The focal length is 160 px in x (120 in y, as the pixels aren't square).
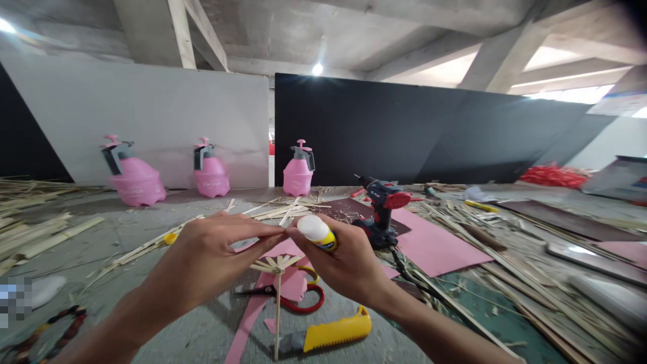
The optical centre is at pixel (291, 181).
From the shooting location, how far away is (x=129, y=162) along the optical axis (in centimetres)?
51.3

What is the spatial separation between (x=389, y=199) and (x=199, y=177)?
0.626m

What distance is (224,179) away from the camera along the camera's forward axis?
655mm

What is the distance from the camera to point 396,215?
579 mm

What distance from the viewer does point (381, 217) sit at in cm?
39.5

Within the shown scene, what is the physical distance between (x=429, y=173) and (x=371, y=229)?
800mm

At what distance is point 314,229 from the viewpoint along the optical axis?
0.133 metres

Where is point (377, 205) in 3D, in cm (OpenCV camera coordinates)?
(21.2, 7.9, 39.1)

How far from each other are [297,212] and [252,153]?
40.0 cm

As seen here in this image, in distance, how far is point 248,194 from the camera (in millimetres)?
717

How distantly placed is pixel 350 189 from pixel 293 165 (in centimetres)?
37.4

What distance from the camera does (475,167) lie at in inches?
36.12

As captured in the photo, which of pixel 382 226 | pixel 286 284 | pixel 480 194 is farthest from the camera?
pixel 480 194

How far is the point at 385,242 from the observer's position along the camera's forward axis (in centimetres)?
39.9

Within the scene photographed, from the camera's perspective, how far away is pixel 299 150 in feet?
2.069

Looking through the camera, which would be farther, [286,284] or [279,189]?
[279,189]

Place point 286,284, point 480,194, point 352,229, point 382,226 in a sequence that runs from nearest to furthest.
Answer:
1. point 352,229
2. point 286,284
3. point 382,226
4. point 480,194

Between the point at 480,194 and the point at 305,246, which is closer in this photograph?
the point at 305,246

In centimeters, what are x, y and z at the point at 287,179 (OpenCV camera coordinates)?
(-1.4, -1.4, 68.5)

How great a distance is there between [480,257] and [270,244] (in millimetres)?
575

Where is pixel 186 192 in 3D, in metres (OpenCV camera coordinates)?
(-0.476, 0.063, 0.721)

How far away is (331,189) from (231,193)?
19.35 inches
